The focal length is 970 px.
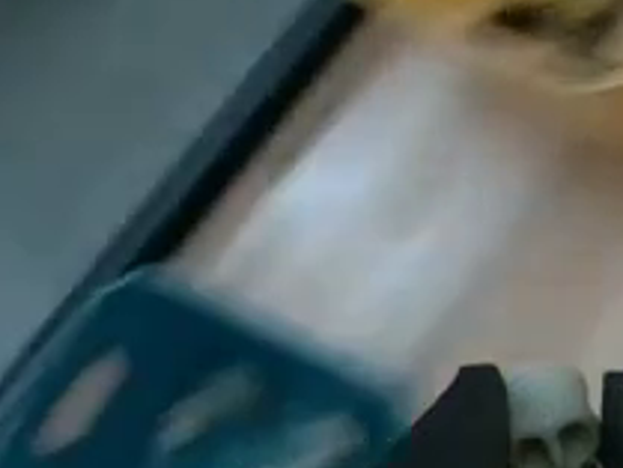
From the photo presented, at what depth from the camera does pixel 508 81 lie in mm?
333

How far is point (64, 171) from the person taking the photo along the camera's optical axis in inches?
81.24

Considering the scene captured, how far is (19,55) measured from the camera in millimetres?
2394

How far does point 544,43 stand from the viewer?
36.0 cm

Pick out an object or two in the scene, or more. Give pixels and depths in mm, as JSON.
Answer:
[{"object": "tiny pale skull", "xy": [552, 442], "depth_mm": 99}]

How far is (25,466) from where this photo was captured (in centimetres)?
33.7

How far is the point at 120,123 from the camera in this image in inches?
80.48

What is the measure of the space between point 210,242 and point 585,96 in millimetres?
188

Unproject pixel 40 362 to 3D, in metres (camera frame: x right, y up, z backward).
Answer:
(-0.089, -0.043, -0.343)

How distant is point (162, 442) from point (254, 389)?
41 mm

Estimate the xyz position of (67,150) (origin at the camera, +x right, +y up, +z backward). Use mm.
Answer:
(-491, 171, -2095)

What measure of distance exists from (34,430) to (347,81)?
0.187 m

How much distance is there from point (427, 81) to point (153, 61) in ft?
5.812

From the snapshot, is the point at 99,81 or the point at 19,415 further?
the point at 99,81

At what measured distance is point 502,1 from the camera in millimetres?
385

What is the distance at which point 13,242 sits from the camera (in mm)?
2027

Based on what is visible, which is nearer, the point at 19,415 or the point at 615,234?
the point at 615,234

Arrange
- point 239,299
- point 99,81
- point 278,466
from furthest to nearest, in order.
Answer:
point 99,81 > point 239,299 > point 278,466
